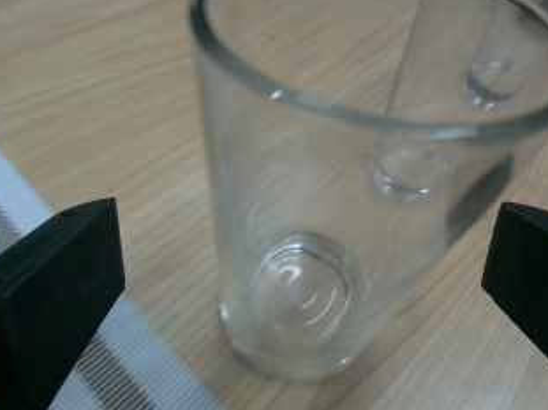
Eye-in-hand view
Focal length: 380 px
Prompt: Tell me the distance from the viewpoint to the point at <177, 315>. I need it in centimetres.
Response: Around 14.2 centimetres

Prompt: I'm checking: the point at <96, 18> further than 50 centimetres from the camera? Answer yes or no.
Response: No

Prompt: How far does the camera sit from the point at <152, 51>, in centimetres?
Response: Around 25.0 centimetres

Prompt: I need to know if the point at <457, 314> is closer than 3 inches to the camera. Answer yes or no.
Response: No

